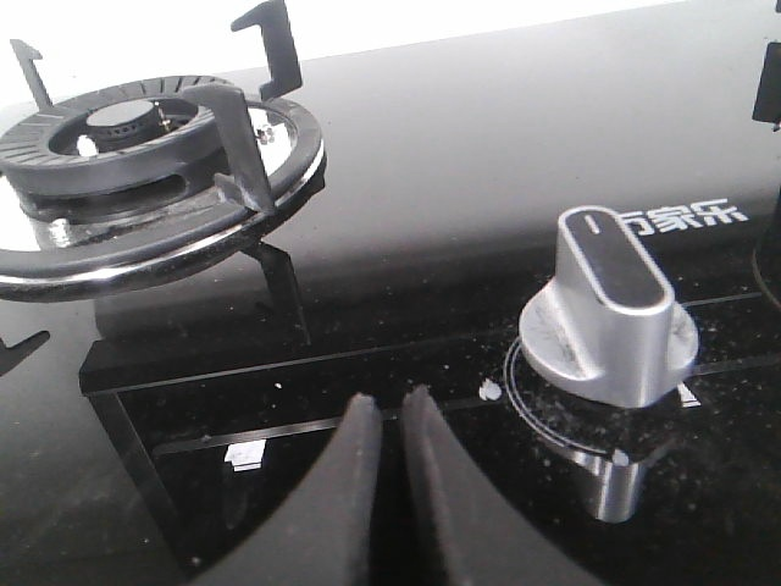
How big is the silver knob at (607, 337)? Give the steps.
Actual span ≈ 3.8 cm
Opposite edges: (584, 397), (644, 247)
Span in pixels = sqrt((644 - 584)^2 + (397 - 247)^2) = 162 px
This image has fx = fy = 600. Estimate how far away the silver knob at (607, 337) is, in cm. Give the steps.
Depth = focal length * actual span / span in pixels = 600 * 3.8 / 162 = 14.1 cm
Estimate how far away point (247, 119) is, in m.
0.234
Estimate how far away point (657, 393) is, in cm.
14.0
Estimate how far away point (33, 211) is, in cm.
30.0
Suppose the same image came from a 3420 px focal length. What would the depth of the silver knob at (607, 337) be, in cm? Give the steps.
Depth = focal length * actual span / span in pixels = 3420 * 3.8 / 162 = 80.2 cm
